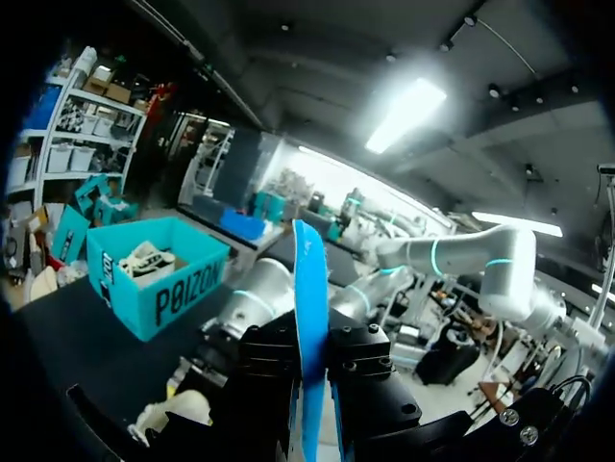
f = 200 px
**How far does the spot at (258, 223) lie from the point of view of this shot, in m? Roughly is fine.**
I'd say 1.59 m.

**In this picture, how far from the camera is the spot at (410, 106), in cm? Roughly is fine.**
About 181 cm from the camera.

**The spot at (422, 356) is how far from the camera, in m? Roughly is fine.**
Around 1.61 m.

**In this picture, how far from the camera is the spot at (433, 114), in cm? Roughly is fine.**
That's 219 cm.

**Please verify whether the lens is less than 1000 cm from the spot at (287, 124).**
yes

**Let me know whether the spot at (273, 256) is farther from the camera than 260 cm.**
no

